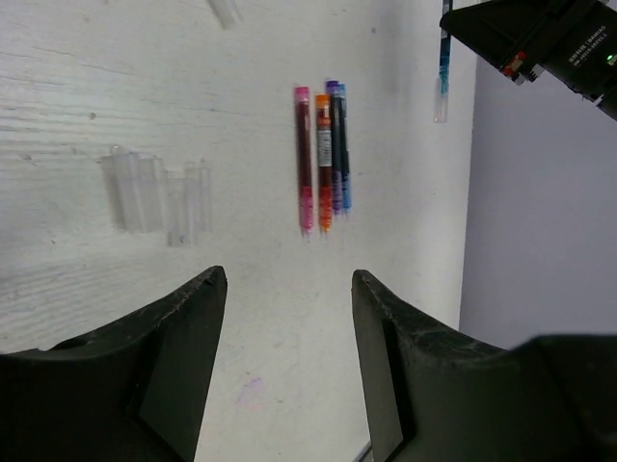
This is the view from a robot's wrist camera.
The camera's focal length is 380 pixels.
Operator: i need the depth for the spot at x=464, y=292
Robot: around 79.5 cm
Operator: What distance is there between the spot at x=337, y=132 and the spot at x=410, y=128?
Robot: around 18.0 cm
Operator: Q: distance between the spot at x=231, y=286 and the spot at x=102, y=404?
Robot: around 20.2 cm
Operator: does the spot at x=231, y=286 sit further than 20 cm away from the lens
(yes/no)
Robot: yes
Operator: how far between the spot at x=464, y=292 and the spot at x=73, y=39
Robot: around 79.7 cm
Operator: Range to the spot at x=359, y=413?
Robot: around 44.9 cm
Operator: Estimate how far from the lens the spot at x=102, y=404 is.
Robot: around 6.1 cm
